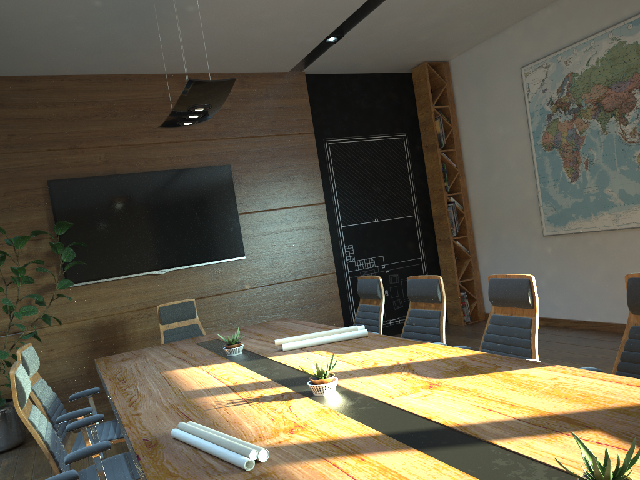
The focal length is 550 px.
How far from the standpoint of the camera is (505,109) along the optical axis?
7036mm

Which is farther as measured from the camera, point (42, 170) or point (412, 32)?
point (412, 32)

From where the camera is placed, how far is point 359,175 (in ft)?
25.2

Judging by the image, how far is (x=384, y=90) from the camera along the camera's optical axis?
25.9ft

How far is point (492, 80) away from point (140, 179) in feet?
15.0

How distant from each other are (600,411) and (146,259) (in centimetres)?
532

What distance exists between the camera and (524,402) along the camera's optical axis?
82.1 inches

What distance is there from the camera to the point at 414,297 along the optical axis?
4302 millimetres

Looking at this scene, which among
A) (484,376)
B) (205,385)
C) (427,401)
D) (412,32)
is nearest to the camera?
(427,401)

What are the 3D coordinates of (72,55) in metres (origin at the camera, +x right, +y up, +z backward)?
(-2.48, 2.10, -5.55)

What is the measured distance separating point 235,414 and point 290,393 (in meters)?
0.32

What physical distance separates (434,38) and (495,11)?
31.9 inches

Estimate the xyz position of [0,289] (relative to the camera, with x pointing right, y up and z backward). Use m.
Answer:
(-3.01, -0.23, -5.21)

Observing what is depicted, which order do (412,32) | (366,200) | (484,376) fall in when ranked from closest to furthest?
(484,376) < (412,32) < (366,200)

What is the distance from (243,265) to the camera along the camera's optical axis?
22.5ft

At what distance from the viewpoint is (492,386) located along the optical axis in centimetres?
233

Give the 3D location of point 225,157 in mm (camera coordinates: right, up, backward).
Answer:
(-1159, 1327, -6779)

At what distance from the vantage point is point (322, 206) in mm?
7325

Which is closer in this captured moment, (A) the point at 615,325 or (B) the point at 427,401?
(B) the point at 427,401

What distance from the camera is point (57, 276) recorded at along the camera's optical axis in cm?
596

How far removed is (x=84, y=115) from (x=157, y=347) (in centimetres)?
291

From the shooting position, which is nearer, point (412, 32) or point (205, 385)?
point (205, 385)

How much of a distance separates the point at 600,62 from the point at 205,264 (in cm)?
483
